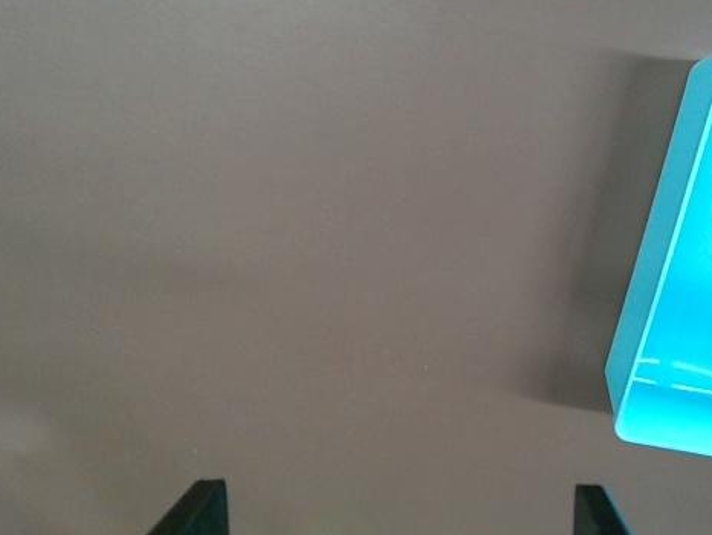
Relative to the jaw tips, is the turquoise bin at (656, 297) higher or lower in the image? higher
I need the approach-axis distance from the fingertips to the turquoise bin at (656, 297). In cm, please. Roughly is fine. 30 cm
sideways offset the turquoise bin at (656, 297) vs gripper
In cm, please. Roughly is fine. right 18 cm
